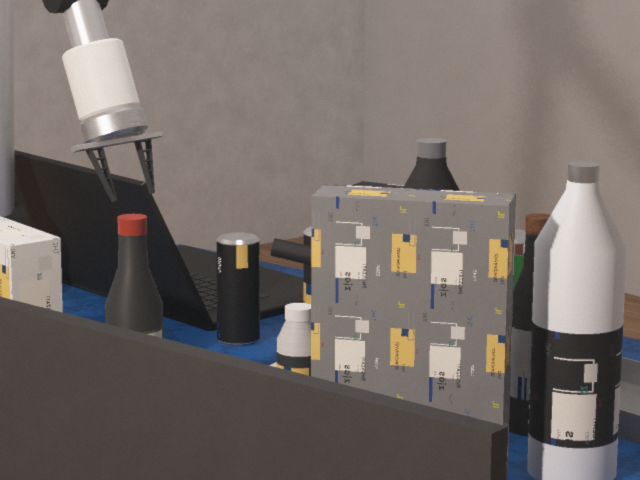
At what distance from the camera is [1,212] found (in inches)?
88.23

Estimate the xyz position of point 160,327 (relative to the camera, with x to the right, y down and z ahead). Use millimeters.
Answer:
(-166, 91, 1822)

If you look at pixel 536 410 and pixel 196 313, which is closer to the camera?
pixel 536 410

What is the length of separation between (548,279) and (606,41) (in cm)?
333.1

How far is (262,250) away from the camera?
5.456 metres

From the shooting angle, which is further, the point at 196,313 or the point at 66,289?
the point at 66,289

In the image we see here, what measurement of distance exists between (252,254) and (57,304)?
32.7 centimetres

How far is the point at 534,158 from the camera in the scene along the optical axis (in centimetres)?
516.9

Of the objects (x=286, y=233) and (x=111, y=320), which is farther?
(x=286, y=233)

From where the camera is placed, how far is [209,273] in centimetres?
246.1

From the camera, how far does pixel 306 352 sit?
1.872 metres

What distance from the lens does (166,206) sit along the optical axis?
17.288ft

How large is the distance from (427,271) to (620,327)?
201 mm

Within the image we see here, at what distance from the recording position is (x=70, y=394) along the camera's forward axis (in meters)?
1.477

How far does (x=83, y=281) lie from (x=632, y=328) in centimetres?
250.6

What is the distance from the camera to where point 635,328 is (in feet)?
15.159

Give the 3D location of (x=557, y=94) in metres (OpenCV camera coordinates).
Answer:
(0.687, -0.421, 5.063)
